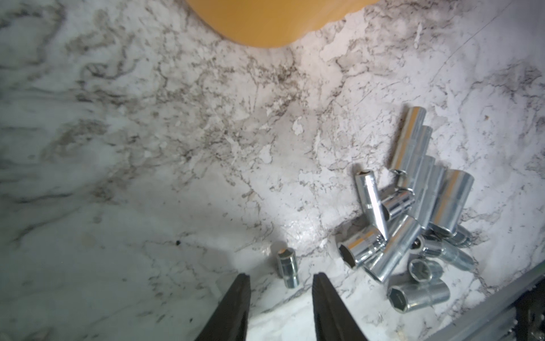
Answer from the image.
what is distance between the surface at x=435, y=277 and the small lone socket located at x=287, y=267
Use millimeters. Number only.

124

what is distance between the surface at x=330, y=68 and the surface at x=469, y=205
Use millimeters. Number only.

179

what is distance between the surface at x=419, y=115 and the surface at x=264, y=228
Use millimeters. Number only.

126

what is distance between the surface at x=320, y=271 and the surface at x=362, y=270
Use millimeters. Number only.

35

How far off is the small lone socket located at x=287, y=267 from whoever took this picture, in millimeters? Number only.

103

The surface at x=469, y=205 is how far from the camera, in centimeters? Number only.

17.5

